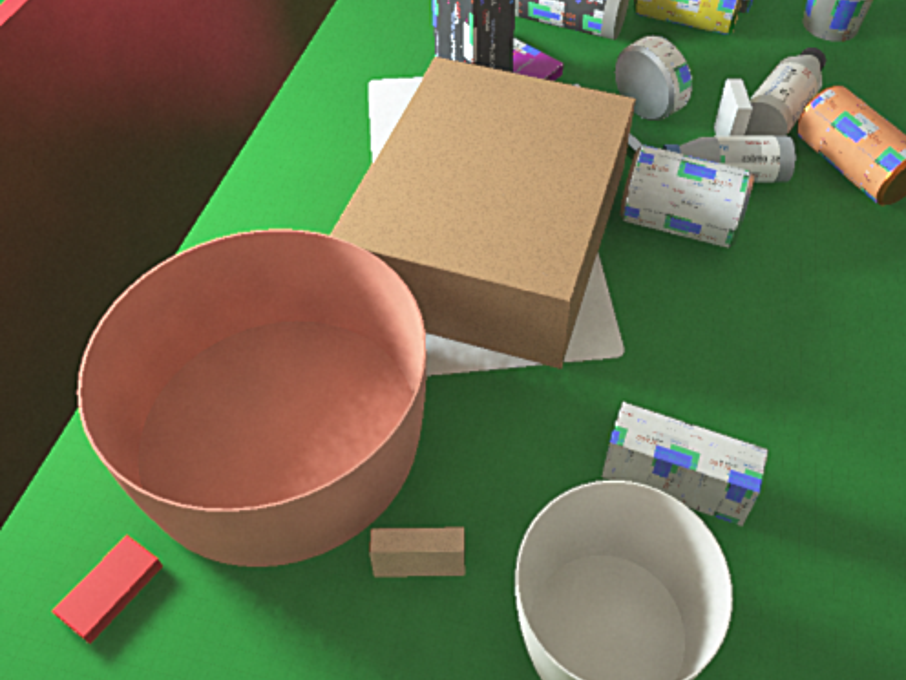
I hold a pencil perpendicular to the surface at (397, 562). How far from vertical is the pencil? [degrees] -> 90
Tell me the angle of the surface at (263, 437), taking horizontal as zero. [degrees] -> 0
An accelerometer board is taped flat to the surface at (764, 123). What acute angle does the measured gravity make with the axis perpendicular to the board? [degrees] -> 90
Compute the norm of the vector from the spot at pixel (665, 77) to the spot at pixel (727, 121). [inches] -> 3.1
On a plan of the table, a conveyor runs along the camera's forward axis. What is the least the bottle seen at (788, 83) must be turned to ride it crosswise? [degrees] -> 53
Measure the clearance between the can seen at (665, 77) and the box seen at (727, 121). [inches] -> 1.3
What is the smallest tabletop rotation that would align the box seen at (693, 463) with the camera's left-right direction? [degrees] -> 23
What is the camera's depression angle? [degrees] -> 54
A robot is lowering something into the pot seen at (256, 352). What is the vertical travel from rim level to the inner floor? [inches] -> 4.2
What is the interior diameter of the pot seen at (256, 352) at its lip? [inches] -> 9.2
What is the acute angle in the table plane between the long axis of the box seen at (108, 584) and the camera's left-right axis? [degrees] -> 55
